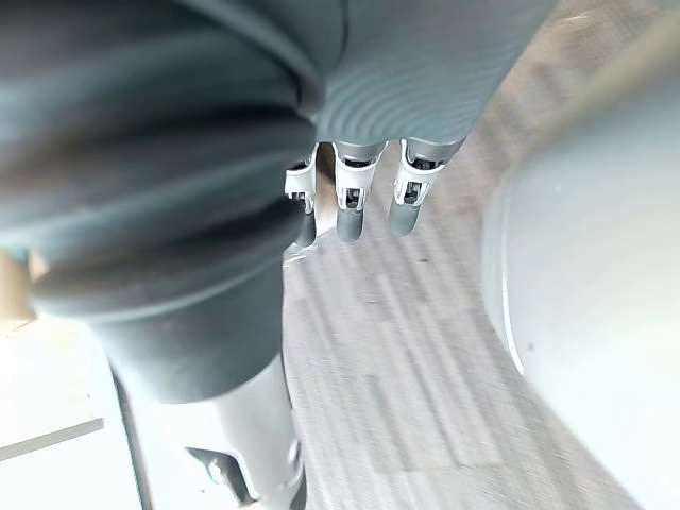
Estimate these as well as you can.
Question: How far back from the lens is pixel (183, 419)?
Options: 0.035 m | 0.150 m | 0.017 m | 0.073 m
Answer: 0.073 m

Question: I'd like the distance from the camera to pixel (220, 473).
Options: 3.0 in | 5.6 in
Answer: 3.0 in

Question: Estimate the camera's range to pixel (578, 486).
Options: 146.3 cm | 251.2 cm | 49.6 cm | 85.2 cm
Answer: 49.6 cm

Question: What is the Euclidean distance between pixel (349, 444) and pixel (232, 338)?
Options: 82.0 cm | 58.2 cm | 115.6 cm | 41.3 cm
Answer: 82.0 cm

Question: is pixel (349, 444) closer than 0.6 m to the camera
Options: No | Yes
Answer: No

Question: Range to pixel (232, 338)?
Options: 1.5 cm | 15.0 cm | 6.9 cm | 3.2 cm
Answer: 6.9 cm

